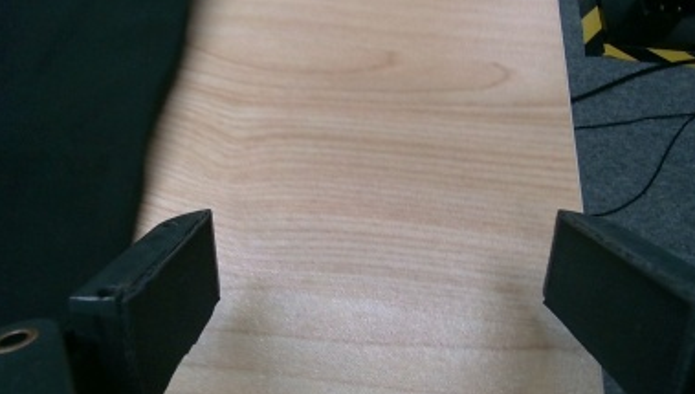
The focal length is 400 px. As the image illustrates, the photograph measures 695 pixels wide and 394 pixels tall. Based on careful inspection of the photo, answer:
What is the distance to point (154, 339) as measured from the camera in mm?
67

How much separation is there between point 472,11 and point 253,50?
97 mm

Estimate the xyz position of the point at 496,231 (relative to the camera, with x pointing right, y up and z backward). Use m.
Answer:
(0.048, -0.011, -0.128)

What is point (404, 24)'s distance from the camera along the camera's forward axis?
0.174 meters

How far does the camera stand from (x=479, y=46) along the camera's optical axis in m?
0.168

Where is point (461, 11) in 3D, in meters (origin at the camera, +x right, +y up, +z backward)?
(0.051, 0.082, -0.178)

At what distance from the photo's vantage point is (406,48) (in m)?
0.167

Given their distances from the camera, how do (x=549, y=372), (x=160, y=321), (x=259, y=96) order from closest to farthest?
(x=160, y=321)
(x=549, y=372)
(x=259, y=96)

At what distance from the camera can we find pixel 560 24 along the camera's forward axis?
0.175m

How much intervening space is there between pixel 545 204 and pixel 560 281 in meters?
0.051

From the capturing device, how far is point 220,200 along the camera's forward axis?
13.6cm

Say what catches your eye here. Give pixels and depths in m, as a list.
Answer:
- trousers (50,121): 0.152 m

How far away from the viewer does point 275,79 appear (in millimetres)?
161

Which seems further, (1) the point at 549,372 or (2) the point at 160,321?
(1) the point at 549,372

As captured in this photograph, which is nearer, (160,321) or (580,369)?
(160,321)

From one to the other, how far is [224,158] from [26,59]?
10.2cm

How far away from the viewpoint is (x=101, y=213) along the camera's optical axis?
13.4 cm
